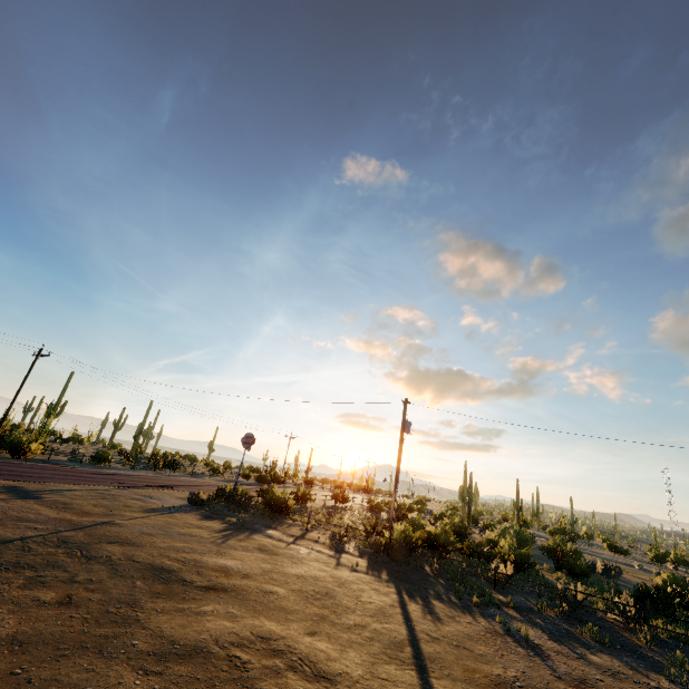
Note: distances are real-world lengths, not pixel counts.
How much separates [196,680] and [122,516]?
1135cm

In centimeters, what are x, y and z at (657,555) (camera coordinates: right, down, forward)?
(4579, 3125, 5237)

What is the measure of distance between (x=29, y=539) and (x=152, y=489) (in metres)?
14.8

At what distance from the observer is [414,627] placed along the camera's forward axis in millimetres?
9300

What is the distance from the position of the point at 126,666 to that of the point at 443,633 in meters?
7.51

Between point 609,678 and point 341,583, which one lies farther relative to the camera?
point 341,583

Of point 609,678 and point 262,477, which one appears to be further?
point 262,477

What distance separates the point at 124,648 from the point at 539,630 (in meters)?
11.8

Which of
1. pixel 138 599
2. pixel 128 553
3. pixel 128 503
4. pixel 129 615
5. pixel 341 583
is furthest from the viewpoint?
pixel 128 503

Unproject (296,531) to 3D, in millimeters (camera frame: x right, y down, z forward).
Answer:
(-2665, 10354, 19598)

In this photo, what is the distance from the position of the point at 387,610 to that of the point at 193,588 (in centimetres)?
539

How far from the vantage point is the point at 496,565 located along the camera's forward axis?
16.3 metres

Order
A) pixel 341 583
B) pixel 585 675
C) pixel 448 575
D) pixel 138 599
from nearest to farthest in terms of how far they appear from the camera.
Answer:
pixel 138 599
pixel 585 675
pixel 341 583
pixel 448 575

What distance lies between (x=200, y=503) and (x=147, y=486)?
5.87 meters

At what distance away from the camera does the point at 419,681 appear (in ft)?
22.1

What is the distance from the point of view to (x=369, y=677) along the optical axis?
6.54 metres

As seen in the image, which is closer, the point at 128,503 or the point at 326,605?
the point at 326,605

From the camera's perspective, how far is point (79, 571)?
853 cm

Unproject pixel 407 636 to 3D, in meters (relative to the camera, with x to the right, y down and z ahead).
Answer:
(1.52, 7.09, 8.64)

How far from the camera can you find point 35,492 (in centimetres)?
1567

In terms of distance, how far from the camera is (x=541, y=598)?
1549cm

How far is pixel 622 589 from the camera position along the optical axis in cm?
2262

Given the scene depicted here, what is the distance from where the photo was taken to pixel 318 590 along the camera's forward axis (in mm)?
10588
